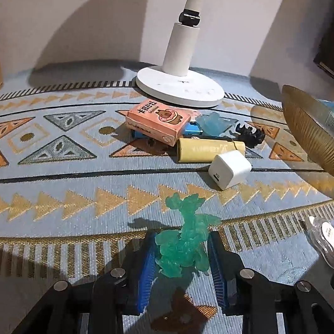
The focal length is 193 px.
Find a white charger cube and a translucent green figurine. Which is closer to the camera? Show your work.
White charger cube: pixel (230, 169), depth ≈ 16.4 cm
Translucent green figurine: pixel (185, 238), depth ≈ 10.8 cm
Compare the depths: 10.8 < 16.4
Answer: translucent green figurine
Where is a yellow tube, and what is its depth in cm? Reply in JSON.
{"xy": [208, 149], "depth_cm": 19.2}
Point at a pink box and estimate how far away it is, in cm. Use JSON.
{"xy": [157, 120], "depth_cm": 17.5}
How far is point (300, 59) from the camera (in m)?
0.38
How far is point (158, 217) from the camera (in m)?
0.15
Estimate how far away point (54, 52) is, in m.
0.26
